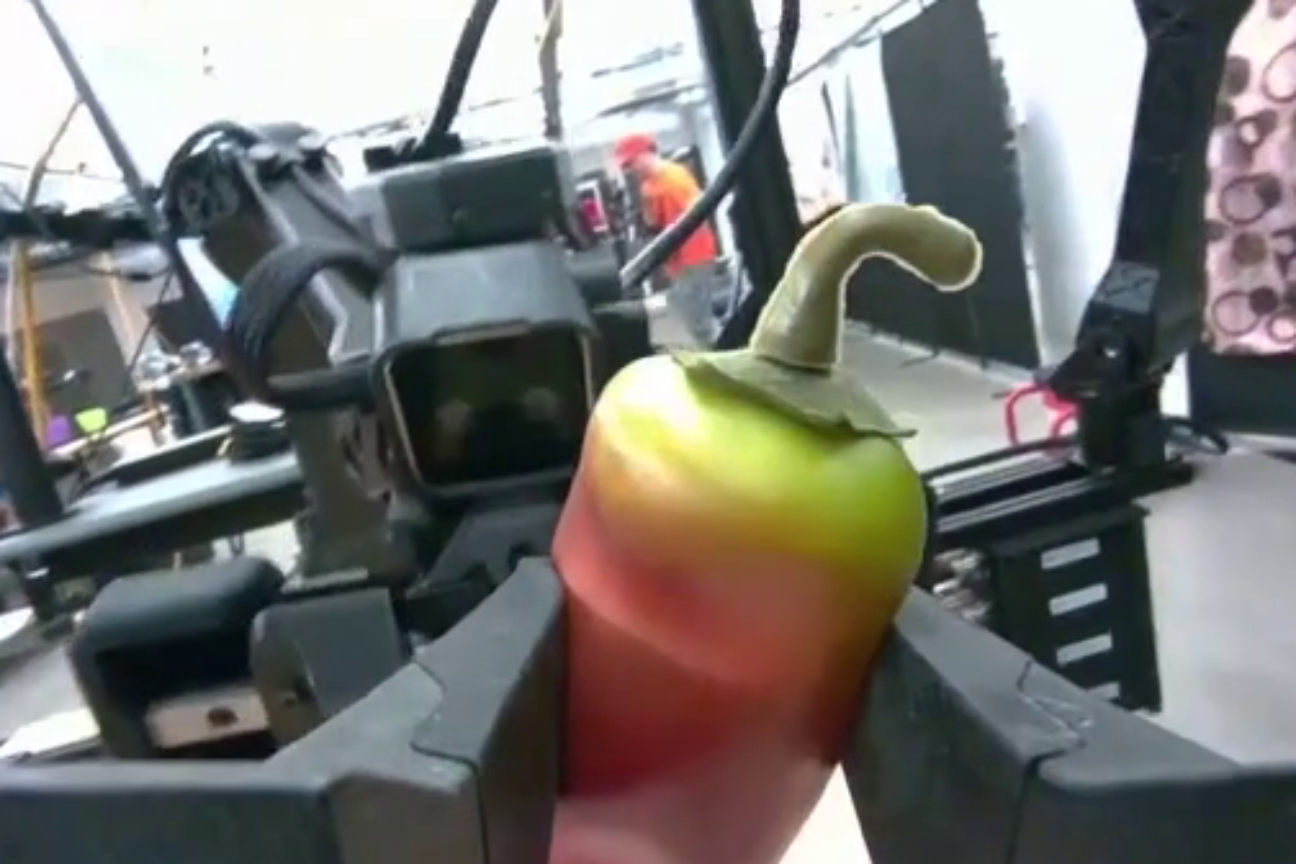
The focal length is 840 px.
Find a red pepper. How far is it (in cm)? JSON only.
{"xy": [736, 551], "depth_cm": 8.4}
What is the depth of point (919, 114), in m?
3.96
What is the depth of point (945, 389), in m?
4.12
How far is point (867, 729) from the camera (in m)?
0.09
